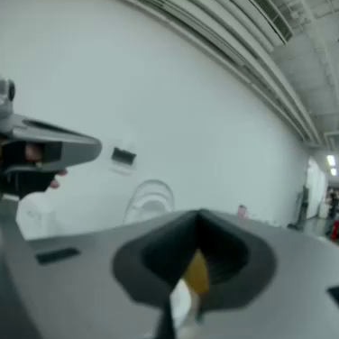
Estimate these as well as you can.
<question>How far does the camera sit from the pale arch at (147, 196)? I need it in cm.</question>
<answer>100 cm</answer>
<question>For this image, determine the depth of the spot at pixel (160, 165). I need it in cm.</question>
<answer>121 cm</answer>
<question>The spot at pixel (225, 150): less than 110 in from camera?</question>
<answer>Yep</answer>
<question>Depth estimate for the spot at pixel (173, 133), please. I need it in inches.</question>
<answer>48 in</answer>
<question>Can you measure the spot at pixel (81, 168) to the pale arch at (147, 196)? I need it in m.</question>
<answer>0.54 m</answer>
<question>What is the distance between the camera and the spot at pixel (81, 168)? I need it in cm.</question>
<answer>99 cm</answer>
